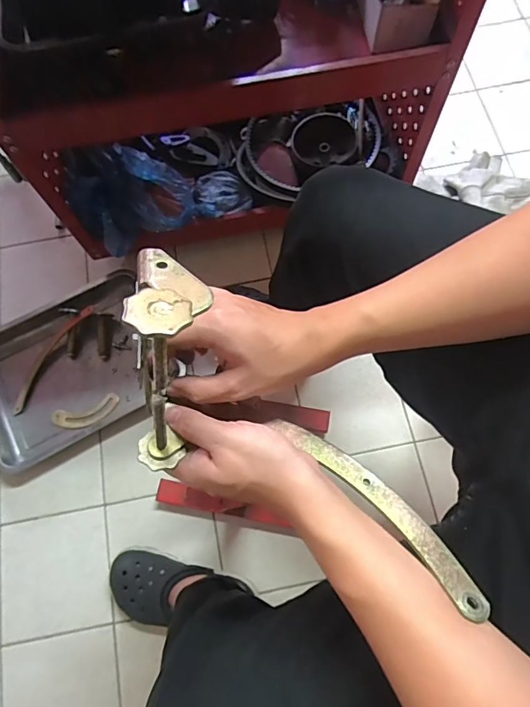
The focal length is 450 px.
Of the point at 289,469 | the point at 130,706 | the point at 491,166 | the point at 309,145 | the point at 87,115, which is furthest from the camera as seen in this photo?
the point at 491,166

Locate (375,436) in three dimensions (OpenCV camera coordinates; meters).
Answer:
(0.212, 0.158, 0.853)

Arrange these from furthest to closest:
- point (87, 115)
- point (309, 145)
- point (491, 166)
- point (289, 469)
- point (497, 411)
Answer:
1. point (491, 166)
2. point (309, 145)
3. point (87, 115)
4. point (497, 411)
5. point (289, 469)

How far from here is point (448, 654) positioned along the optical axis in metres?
0.237

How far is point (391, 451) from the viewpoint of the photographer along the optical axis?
84.7cm

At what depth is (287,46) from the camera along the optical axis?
69.9 centimetres

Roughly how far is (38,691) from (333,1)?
1.187 m

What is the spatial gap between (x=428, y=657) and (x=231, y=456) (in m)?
0.153

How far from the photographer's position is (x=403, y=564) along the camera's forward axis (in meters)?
0.275

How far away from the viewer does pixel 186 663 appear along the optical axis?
352 mm

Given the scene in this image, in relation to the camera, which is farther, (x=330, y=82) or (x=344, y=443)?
(x=344, y=443)

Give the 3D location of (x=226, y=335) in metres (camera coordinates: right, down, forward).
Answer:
(-0.026, -0.012, 0.302)

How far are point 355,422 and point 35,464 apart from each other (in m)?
0.594

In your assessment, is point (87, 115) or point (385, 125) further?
point (385, 125)

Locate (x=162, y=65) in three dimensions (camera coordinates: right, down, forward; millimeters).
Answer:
(-150, -420, 652)

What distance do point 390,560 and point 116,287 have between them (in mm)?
784

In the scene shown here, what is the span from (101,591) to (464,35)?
3.342 ft

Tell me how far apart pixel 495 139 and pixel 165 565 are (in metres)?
1.127

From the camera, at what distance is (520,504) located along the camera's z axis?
0.338 meters

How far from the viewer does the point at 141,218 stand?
2.764ft

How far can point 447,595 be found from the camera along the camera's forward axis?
0.877ft

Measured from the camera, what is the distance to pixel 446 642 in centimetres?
24.2

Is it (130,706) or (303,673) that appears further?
(130,706)
